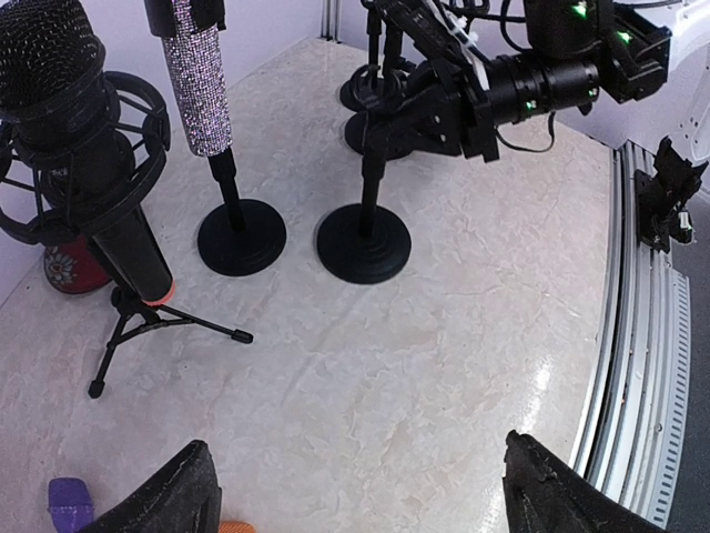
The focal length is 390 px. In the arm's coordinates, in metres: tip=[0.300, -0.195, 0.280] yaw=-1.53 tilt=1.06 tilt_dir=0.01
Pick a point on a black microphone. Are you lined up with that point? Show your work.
Black microphone: at (60, 104)
Where the gripper would land if lowered straight down: (346, 492)
Offset right in the image ≈ -0.106 m
Offset up in the image ≈ 0.095 m
Image right, in the arm's axes = (cos(yaw), sin(yaw)) = (cos(-1.53), sin(-1.53)) = (0.041, -0.999)
Image up, in the arm's axes = (-sin(yaw), cos(yaw)) = (0.999, 0.041)
Move = offset right × image right + offset up × image up = -0.106 × (0.041, -0.999) + 0.095 × (0.999, 0.041) = (0.091, 0.110) m
Target = tip + move = (0.300, -0.195) + (0.091, 0.110) = (0.391, -0.085) m
Length of the move = √(0.091² + 0.110²) = 0.143 m
Lined up (within 0.02 m)? 0.143 ≥ 0.02, so no
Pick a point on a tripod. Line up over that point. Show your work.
Tripod: at (127, 302)
Where the gripper would land if lowered straight down: (346, 492)
Offset right in the image ≈ -0.209 m
Offset up in the image ≈ 0.152 m
Image right, in the arm's axes = (cos(yaw), sin(yaw)) = (cos(-1.53), sin(-1.53)) = (0.041, -0.999)
Image up, in the arm's axes = (-sin(yaw), cos(yaw)) = (0.999, 0.041)
Move = offset right × image right + offset up × image up = -0.209 × (0.041, -0.999) + 0.152 × (0.999, 0.041) = (0.143, 0.215) m
Target = tip + move = (0.300, -0.195) + (0.143, 0.215) = (0.443, 0.020) m
Length of the move = √(0.143² + 0.215²) = 0.258 m
Lined up already (within 0.02 m)? 0.258 ≥ 0.02, so no
